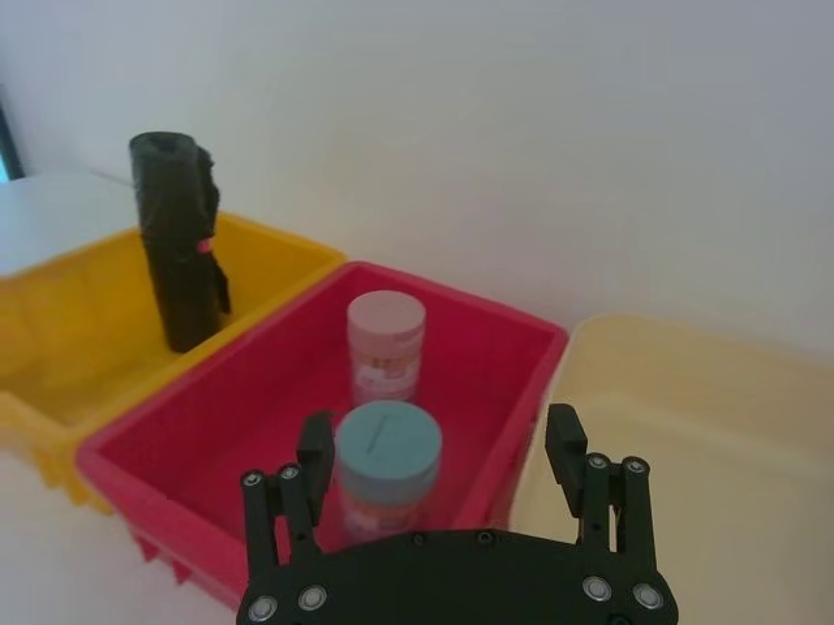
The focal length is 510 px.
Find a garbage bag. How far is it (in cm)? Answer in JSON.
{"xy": [176, 246], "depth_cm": 34.9}
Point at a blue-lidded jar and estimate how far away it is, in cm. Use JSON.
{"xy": [382, 469], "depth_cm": 22.4}
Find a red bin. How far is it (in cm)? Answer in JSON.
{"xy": [246, 391], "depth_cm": 32.3}
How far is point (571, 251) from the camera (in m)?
0.43
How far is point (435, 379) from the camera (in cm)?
39.6
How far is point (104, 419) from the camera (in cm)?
25.0
